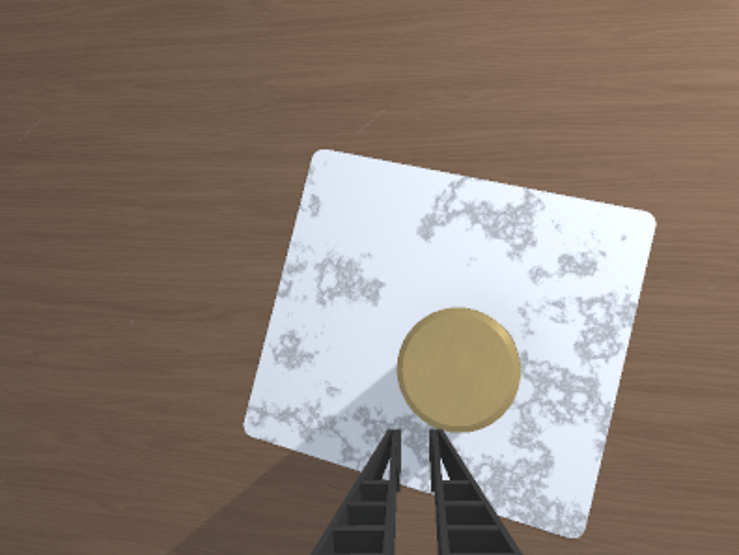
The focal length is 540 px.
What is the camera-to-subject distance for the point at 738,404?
0.35 meters

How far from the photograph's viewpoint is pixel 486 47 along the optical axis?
0.42m

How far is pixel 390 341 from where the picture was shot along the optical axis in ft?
1.36

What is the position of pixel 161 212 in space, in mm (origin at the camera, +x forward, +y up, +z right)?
(480, 55, -176)

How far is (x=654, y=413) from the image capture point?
362 mm

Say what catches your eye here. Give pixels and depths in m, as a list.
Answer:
- can (458, 370): 0.280 m

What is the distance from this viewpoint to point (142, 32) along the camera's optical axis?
1.655 feet

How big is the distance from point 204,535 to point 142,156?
0.32m

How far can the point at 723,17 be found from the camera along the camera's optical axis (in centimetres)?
37.7

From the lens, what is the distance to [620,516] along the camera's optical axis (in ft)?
1.19

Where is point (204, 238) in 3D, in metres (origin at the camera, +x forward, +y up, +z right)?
(0.467, 0.032, -0.136)

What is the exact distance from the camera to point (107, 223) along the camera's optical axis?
19.42 inches
